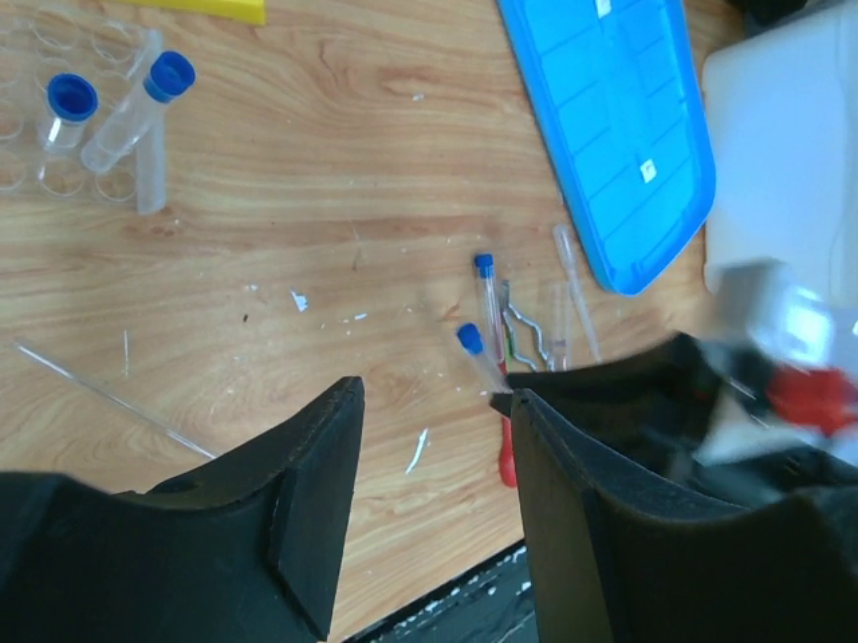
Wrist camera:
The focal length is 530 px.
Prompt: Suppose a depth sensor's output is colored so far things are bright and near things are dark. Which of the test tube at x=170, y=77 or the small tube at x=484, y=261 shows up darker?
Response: the test tube

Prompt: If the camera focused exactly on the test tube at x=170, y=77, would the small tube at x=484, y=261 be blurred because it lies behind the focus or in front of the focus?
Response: behind the focus

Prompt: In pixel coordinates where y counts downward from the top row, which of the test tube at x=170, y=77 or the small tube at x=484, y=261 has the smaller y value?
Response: the test tube

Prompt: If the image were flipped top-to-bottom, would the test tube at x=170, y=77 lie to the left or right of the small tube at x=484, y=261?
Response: left

